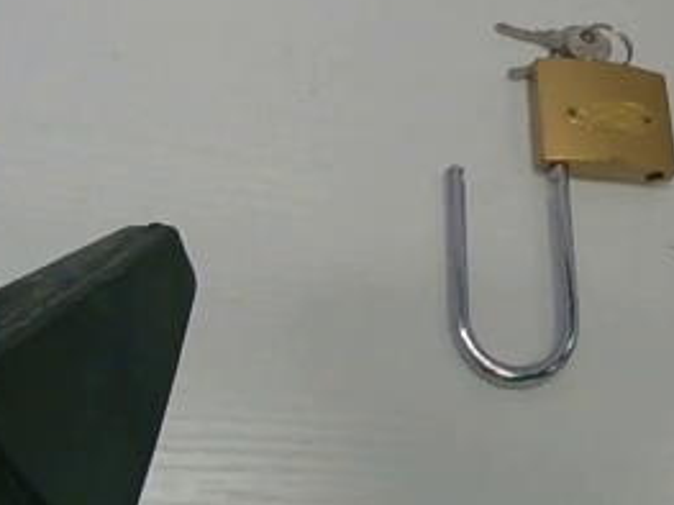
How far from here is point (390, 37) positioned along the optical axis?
38.6 centimetres

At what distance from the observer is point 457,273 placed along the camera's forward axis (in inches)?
13.97

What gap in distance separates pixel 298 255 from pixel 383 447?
2.74 inches

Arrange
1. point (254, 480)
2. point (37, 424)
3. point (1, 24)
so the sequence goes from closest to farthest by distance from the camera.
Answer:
1. point (37, 424)
2. point (254, 480)
3. point (1, 24)

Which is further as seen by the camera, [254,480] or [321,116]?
[321,116]

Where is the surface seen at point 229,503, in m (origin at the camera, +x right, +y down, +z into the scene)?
(-0.030, 0.074, 0.318)

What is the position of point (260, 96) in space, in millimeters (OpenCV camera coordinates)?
(-27, -57, 367)

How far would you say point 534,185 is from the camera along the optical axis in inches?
14.74

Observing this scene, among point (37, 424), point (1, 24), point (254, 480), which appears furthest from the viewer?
point (1, 24)

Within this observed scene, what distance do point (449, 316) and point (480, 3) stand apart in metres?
0.134

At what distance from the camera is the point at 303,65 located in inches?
14.76

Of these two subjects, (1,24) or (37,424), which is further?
(1,24)

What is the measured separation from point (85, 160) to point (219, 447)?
10.4 centimetres

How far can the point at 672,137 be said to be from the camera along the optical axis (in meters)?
0.376

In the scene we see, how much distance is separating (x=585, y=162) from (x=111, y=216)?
167 mm

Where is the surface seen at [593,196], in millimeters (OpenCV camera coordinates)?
(98, -21, 377)

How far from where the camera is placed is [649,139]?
1.224 ft

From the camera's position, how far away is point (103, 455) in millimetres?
132

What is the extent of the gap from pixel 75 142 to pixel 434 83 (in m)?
0.130

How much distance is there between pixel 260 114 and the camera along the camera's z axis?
1.198ft

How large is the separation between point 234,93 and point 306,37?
0.120ft

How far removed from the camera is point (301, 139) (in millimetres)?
364

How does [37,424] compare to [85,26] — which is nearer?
[37,424]
